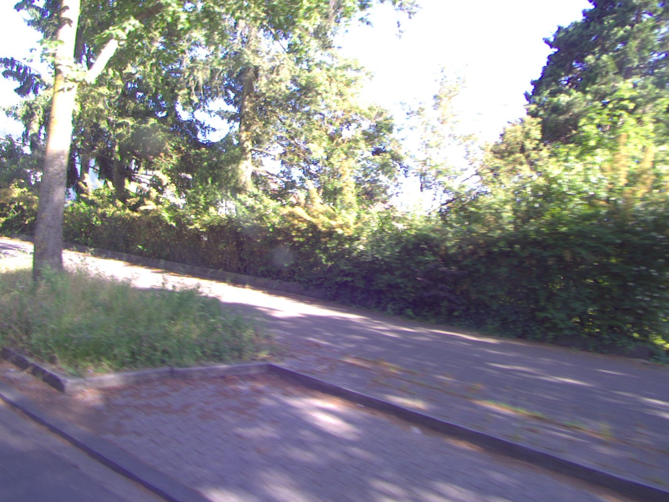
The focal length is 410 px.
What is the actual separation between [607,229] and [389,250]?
3.86 meters

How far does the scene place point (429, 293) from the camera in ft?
28.0

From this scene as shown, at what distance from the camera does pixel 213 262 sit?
40.5 feet

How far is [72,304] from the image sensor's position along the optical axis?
489 cm

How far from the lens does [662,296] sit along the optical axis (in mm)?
6773

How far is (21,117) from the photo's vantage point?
16.2m

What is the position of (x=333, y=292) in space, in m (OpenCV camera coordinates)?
(-0.02, 0.97, 9.86)

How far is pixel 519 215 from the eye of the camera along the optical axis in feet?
25.4

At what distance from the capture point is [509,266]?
306 inches

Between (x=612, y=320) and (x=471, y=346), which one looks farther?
(x=612, y=320)

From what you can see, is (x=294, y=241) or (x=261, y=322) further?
(x=294, y=241)

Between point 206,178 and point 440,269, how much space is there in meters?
8.69

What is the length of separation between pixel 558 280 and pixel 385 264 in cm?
345

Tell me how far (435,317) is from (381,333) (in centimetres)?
211

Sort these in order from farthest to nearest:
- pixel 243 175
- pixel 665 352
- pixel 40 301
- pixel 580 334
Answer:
pixel 243 175
pixel 665 352
pixel 580 334
pixel 40 301

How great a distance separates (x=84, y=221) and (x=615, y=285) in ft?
53.9

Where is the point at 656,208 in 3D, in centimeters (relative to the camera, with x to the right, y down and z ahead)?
(509, -64, 659)

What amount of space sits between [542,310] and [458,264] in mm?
1704

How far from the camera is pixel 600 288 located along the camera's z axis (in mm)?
7262

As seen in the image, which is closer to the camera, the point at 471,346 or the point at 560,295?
the point at 471,346

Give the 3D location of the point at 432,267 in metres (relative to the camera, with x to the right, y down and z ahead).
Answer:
(1.91, 0.32, 8.08)

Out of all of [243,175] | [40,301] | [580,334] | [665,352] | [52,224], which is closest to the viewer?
[40,301]

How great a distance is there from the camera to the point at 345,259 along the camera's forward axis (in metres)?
9.75
